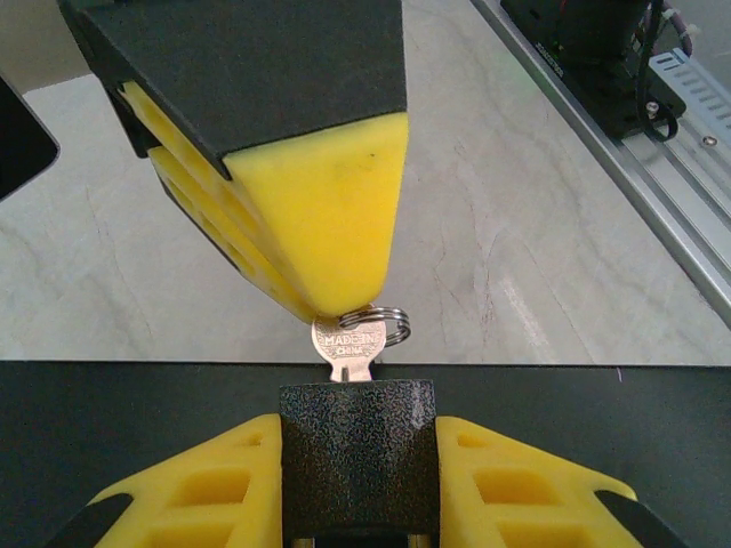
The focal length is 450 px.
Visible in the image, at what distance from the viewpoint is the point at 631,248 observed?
318mm

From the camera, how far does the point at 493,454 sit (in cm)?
7.4

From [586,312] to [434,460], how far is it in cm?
25.8

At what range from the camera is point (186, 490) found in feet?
0.22

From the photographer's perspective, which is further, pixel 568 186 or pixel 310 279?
pixel 568 186

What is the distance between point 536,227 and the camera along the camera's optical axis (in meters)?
0.33

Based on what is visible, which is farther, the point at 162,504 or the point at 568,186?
the point at 568,186

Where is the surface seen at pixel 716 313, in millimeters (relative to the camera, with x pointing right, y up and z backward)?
(238, -25, -295)

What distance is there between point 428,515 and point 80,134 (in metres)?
0.43

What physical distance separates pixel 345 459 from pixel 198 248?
276mm

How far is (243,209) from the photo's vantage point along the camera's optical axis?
84 mm

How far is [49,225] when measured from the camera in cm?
34.3

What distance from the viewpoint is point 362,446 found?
85 mm

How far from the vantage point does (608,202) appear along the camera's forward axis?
336 millimetres

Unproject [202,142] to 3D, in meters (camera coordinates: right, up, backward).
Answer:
(-0.025, 0.021, -0.071)

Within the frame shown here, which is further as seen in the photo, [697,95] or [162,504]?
[697,95]

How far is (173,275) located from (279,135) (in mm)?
274
